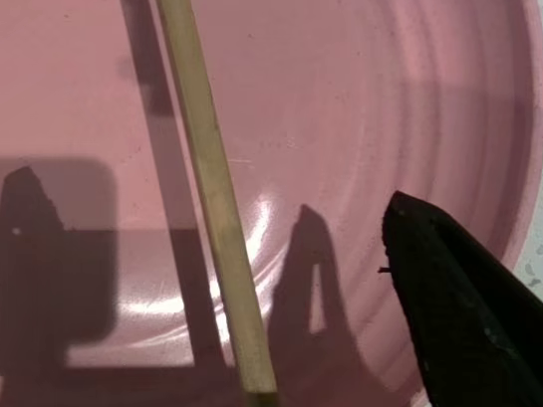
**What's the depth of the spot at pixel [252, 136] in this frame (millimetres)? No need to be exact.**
The depth of the spot at pixel [252, 136] is 166 mm.

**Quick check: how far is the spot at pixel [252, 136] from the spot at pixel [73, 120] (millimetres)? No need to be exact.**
From the spot at pixel [252, 136] to the spot at pixel [73, 120] it is 45 mm.

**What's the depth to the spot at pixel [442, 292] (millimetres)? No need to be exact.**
The distance from the camera to the spot at pixel [442, 292] is 103 mm.

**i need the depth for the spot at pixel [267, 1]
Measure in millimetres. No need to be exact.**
The scene depth at the spot at pixel [267, 1] is 171 mm.

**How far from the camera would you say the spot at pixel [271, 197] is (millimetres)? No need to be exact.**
The spot at pixel [271, 197] lies at roughly 165 mm from the camera.

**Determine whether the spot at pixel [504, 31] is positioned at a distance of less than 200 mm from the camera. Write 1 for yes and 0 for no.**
1

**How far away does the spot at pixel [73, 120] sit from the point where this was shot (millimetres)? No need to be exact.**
Looking through the camera, the spot at pixel [73, 120] is about 159 mm away.

